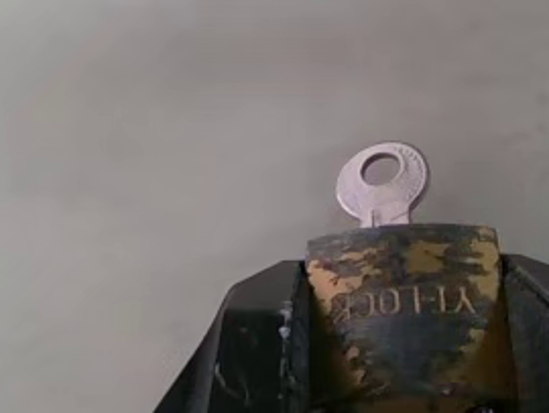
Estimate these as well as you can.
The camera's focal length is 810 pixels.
[request] Is the key at (x=379, y=178) nearer to the point the photo was taken from than the brass padlock at (x=407, y=310)?
[reply] no
[request] Could you work out the distance between the brass padlock at (x=407, y=310) and the key at (x=379, y=178)? Say it as you would aloud.
[reply] one inch
[request] I need to know: is the surface at (x=35, y=218) nearer the camera than the surface at (x=310, y=344) is?
[reply] no
